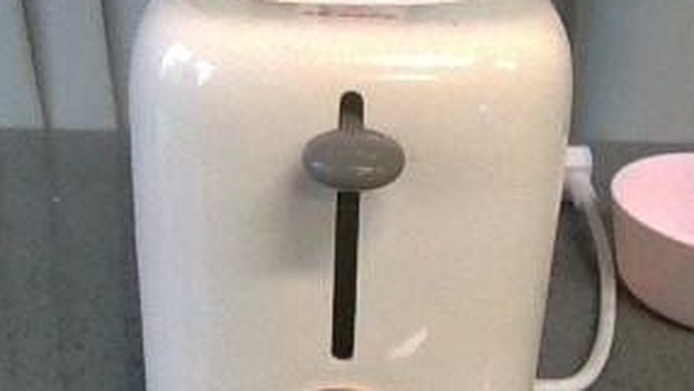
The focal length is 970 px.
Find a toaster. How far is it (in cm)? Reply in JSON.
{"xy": [350, 146], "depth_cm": 22.8}
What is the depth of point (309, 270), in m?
0.262
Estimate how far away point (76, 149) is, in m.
0.614
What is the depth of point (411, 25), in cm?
24.8
